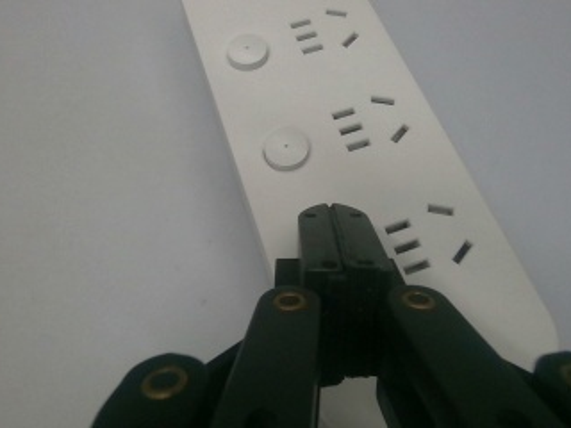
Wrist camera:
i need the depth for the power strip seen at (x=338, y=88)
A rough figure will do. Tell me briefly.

That's 0.13 meters.

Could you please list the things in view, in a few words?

A white power strip, a dark gripper, a plain pale surface

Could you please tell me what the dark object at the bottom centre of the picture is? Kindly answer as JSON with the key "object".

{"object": "robot gripper"}

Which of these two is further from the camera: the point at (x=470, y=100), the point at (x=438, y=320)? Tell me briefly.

The point at (x=470, y=100) is further.

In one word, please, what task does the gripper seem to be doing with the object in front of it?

Pressing

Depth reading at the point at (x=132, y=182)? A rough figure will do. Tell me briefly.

Roughly 0.15 meters.

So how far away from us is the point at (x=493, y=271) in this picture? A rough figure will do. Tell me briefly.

Approximately 0.11 meters.

